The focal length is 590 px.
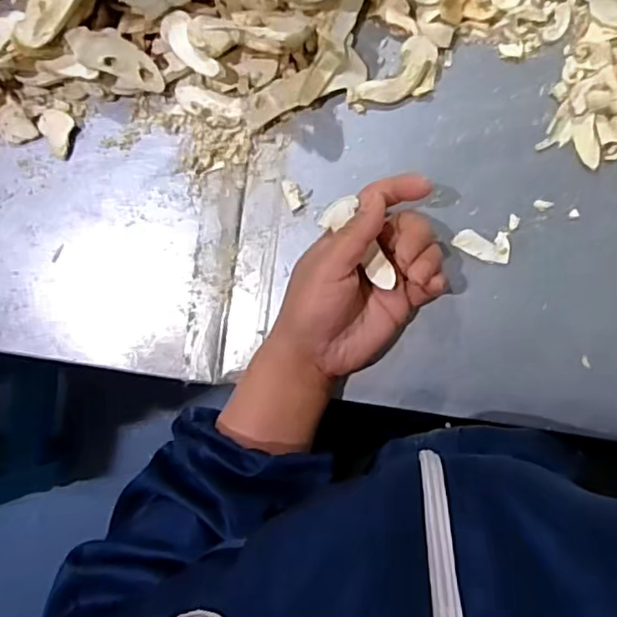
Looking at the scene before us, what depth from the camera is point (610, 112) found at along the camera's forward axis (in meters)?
0.409

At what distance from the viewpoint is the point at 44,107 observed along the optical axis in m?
0.463

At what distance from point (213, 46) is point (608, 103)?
0.277 metres

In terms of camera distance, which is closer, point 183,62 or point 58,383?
point 183,62

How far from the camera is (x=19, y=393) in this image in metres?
1.089

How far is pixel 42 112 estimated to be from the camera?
1.512 ft

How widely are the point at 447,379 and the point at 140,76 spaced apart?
31.9cm

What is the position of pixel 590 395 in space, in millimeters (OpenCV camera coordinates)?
(204, 63, 425)

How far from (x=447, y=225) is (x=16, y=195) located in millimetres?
339

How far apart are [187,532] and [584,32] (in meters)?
0.441

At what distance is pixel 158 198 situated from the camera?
0.459 metres

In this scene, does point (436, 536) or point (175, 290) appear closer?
point (436, 536)

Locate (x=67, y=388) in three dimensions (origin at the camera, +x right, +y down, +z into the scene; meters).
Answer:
(-0.490, 0.163, 1.196)

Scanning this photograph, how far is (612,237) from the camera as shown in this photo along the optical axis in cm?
42.2

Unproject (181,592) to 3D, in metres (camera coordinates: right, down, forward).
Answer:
(-0.061, 0.135, 0.281)

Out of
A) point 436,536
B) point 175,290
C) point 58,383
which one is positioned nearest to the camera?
point 436,536

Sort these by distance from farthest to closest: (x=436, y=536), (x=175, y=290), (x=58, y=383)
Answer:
(x=58, y=383)
(x=175, y=290)
(x=436, y=536)

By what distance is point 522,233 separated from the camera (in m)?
0.427

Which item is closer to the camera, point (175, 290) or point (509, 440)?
point (509, 440)

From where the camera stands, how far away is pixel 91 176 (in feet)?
1.526

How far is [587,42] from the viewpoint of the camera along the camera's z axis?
41.6cm

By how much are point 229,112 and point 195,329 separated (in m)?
0.167
